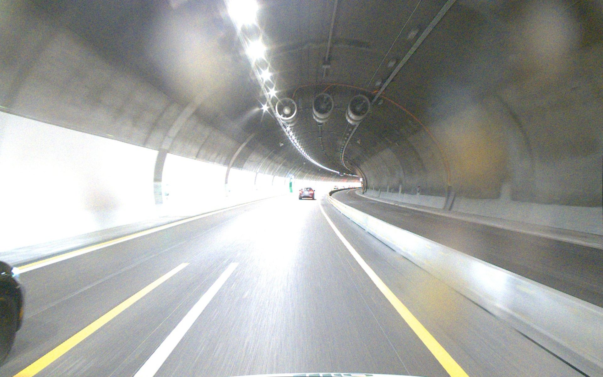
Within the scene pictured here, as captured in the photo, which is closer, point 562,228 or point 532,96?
point 562,228

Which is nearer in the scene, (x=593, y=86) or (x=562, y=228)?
(x=593, y=86)

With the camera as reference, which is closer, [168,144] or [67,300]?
[67,300]

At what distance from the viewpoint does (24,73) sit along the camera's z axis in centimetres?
1141

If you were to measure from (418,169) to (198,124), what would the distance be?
22.7 m

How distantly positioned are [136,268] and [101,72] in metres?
7.42

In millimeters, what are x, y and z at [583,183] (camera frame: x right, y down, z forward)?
(9770, -53, 17906)

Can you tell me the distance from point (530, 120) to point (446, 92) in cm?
614

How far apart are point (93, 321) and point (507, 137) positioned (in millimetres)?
21636

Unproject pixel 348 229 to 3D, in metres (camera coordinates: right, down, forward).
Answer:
(1.52, 1.51, 18.18)

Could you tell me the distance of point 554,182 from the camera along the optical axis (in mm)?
19917

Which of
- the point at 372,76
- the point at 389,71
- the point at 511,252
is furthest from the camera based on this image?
the point at 372,76

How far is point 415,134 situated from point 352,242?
25.5 meters

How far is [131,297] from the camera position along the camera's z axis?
6.86 m

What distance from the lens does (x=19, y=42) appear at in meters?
10.6

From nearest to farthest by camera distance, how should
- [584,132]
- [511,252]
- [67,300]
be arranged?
[67,300]
[511,252]
[584,132]

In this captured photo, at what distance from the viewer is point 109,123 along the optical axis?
56.4ft

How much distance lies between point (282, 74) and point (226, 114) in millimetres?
4483

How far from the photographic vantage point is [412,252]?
1066 centimetres

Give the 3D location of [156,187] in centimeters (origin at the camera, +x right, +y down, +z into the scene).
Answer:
(-717, 10, 2431)

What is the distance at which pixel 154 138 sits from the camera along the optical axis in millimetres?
22389

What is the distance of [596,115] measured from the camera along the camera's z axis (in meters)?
16.4

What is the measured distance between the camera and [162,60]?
1747cm
